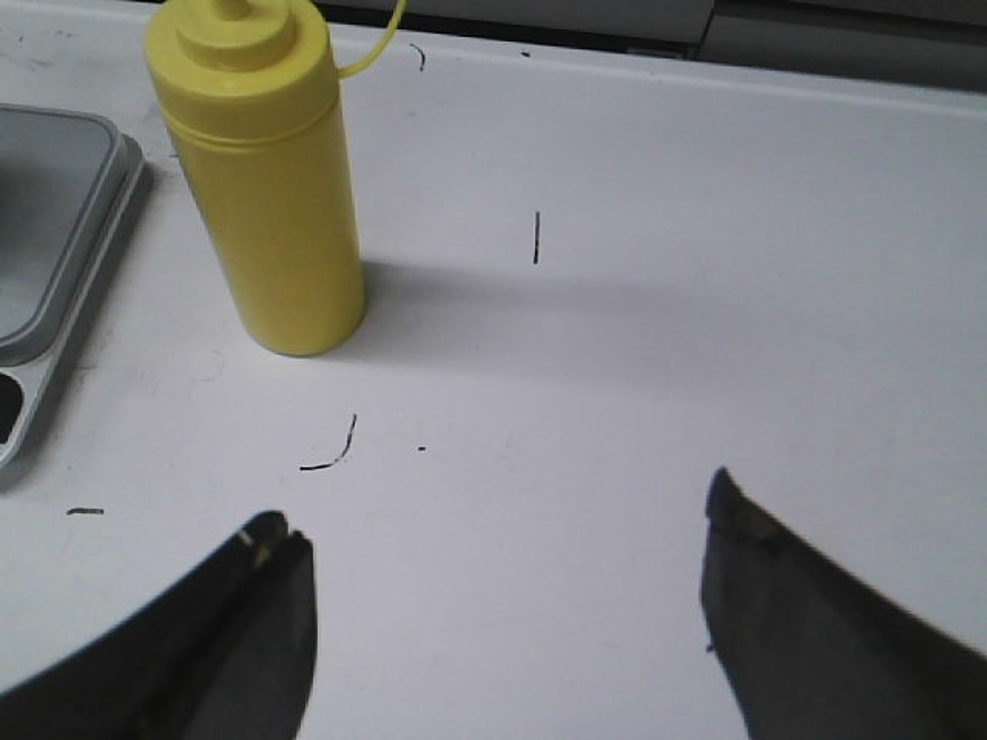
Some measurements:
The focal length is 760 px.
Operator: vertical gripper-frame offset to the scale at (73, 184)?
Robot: Up 0.016 m
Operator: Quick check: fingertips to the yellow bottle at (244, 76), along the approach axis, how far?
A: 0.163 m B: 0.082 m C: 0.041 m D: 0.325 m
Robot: A
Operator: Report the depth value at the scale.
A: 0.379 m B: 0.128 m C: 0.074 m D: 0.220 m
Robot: A
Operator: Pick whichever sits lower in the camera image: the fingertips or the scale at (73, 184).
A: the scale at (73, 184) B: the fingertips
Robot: B
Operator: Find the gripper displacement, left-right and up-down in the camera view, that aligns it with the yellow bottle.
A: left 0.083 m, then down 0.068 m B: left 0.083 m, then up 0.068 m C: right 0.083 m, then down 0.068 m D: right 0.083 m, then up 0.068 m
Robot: B
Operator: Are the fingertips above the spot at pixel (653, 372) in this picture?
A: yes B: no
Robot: B
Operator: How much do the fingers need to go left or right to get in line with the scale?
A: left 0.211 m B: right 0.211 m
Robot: A
